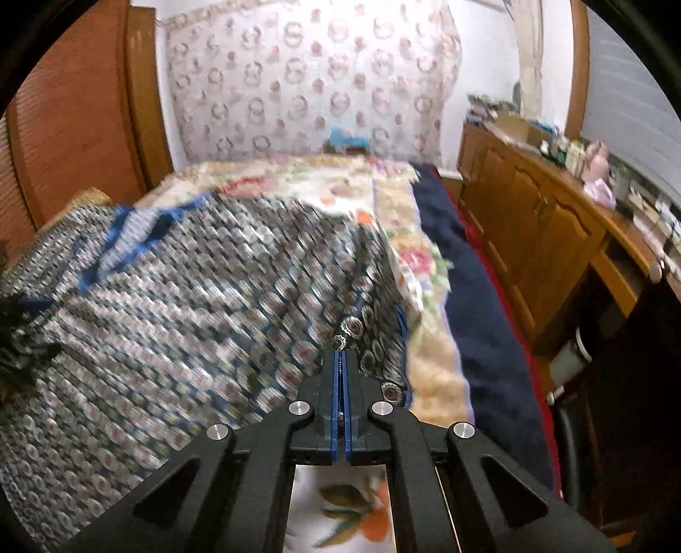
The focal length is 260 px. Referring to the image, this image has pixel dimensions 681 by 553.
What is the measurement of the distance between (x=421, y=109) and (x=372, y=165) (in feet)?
2.79

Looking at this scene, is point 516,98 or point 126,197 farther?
point 516,98

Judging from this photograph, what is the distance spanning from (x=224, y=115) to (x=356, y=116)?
3.103 feet

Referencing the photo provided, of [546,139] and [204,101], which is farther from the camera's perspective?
[204,101]

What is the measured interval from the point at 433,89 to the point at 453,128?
32.9cm

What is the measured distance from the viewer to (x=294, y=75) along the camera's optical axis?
55.29 inches

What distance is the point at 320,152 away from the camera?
5.828 feet

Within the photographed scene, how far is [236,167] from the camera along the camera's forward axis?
3.855 feet

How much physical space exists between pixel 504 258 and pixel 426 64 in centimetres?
139.8

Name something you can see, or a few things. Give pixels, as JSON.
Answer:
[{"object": "patterned shirt", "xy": [192, 306]}]

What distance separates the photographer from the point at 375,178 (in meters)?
1.06

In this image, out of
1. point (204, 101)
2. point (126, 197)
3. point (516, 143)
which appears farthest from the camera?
point (204, 101)

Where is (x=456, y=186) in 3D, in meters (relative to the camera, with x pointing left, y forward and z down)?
(-0.912, 1.847, -0.761)

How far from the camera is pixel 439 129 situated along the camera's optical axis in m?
1.61

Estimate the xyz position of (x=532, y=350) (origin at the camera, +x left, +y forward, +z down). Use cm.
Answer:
(-96.8, 107.3, 32.5)

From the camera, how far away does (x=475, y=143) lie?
1.52m

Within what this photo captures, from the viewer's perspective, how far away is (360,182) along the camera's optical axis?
40.03 inches

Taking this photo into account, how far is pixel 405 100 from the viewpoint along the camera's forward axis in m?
1.50
